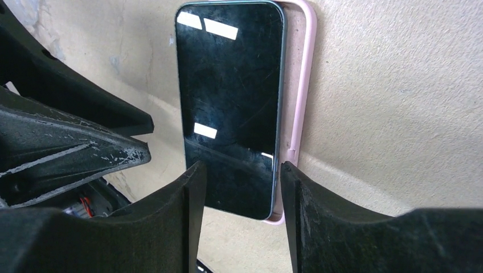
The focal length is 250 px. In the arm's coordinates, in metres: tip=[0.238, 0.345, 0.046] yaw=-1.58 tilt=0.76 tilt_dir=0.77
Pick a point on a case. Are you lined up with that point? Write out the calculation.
Case: at (305, 85)
Spot straight below the gripper: (259, 154)
Gap right in the image ≈ 0.022 m
Gap up in the image ≈ 0.046 m
Image right, in the arm's axes = (cos(yaw), sin(yaw)) = (cos(-1.58), sin(-1.58)) = (-0.009, -1.000)
Image up, in the arm's axes = (-sin(yaw), cos(yaw)) = (1.000, -0.009)
Move = gap right × image right + gap up × image up = 0.022 × (-0.009, -1.000) + 0.046 × (1.000, -0.009) = (0.046, -0.022) m
New position = tip + move = (0.238, 0.345) + (0.046, -0.022) = (0.284, 0.323) m
Length of the move = √(0.046² + (-0.022)²) = 0.051 m
Lined up (within 0.02 m)? 0.051 ≥ 0.02, so no
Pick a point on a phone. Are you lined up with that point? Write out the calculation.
Phone: at (230, 102)
Spot straight below the gripper: (259, 154)
Gap right in the image ≈ -0.021 m
Gap up in the image ≈ 0.033 m
Image right, in the arm's axes = (cos(yaw), sin(yaw)) = (cos(-1.58), sin(-1.58)) = (-0.009, -1.000)
Image up, in the arm's axes = (-sin(yaw), cos(yaw)) = (1.000, -0.009)
Move = gap right × image right + gap up × image up = -0.021 × (-0.009, -1.000) + 0.033 × (1.000, -0.009) = (0.033, 0.021) m
New position = tip + move = (0.238, 0.345) + (0.033, 0.021) = (0.271, 0.366) m
Length of the move = √(0.033² + 0.021²) = 0.039 m
Lined up (within 0.02 m)? 0.039 ≥ 0.02, so no
